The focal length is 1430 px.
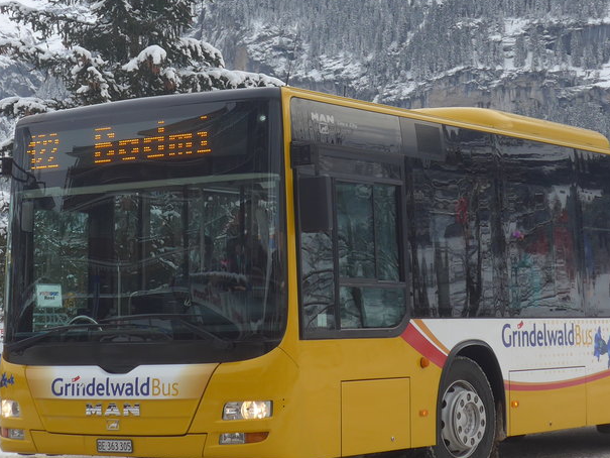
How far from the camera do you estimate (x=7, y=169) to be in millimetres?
10658

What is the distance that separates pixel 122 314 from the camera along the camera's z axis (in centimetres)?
997

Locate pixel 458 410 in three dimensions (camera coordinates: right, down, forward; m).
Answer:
(1.18, 1.39, 11.16)

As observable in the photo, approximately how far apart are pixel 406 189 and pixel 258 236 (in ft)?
5.21

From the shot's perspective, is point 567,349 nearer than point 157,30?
Yes

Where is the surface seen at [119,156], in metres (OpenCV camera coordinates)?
(-1.34, -0.52, 10.30)

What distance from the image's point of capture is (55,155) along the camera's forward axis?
10576mm

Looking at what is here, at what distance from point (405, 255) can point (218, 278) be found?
163 cm

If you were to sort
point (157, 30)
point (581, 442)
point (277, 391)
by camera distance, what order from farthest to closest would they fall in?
point (157, 30) → point (581, 442) → point (277, 391)

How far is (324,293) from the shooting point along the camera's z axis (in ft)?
32.3

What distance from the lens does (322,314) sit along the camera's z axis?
32.2 ft

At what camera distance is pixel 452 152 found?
1134 centimetres

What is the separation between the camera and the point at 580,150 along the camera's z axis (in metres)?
13.1

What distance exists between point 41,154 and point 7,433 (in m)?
2.07

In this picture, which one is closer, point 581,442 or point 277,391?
point 277,391

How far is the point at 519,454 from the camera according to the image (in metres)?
13.7

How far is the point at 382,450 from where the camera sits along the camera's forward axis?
406 inches

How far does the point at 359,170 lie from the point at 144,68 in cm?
1022

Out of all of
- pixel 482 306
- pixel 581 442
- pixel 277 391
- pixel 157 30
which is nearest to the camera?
pixel 277 391

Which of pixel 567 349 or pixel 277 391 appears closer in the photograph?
pixel 277 391

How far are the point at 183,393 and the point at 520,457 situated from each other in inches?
187

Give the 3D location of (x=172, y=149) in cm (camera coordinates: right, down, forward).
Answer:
(-93, -56, 1008)

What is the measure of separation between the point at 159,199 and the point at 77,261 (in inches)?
30.0
